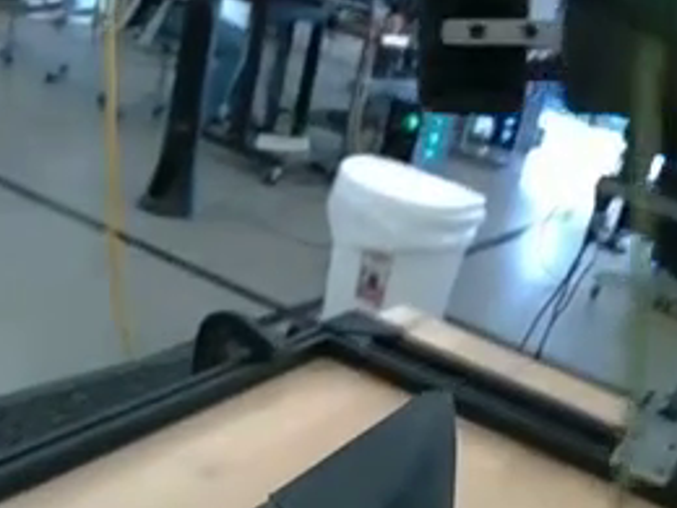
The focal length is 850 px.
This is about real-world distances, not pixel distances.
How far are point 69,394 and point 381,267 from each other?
1462mm

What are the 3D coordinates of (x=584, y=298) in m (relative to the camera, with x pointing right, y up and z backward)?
(1.129, -0.201, -3.771)

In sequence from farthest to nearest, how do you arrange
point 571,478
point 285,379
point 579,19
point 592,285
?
1. point 592,285
2. point 285,379
3. point 571,478
4. point 579,19

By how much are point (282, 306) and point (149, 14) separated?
250.0 cm

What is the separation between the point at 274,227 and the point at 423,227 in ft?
5.208

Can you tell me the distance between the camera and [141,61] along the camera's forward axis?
5.352 meters

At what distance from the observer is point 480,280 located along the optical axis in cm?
373.4

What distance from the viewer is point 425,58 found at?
32.3 centimetres

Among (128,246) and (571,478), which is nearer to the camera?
(571,478)

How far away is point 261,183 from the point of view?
4.546m

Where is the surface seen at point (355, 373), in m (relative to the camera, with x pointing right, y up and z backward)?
(0.017, -0.108, -0.776)

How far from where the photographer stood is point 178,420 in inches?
25.67

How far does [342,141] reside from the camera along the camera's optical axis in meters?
5.119

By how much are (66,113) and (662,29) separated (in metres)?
4.975

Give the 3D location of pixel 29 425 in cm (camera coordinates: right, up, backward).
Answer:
(-36.3, -21.0, -111.7)

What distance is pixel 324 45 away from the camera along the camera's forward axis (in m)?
5.152

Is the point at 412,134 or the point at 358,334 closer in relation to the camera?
the point at 358,334

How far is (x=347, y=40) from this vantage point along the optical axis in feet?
16.905

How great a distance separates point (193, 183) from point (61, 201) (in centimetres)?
61.3

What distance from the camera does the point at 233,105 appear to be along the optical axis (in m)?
4.729

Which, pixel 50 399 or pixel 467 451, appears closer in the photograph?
pixel 467 451

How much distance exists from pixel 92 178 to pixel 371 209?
189.3 cm

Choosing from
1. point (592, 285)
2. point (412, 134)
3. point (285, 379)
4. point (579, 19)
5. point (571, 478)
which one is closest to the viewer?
point (579, 19)
